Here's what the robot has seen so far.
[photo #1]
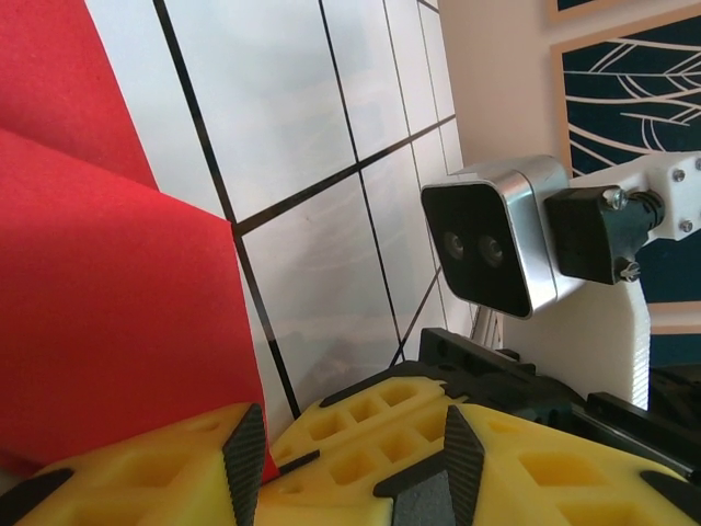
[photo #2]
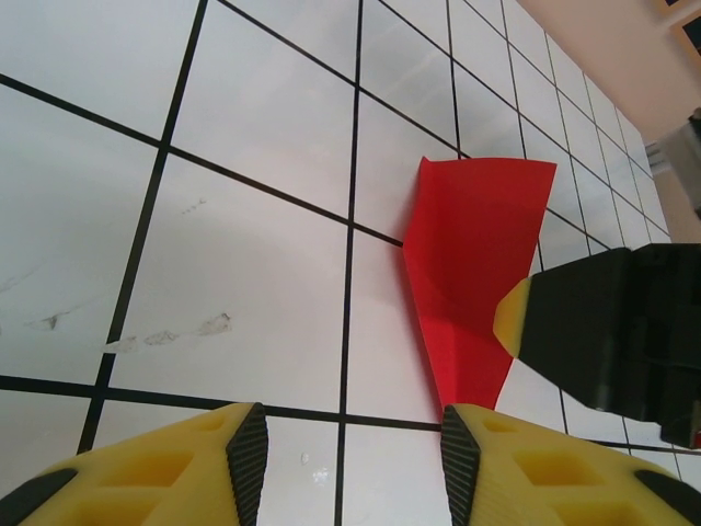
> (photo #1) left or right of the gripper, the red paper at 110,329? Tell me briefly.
Should be left.
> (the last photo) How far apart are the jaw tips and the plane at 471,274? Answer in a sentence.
The plane at 471,274 is 6.9 inches away.
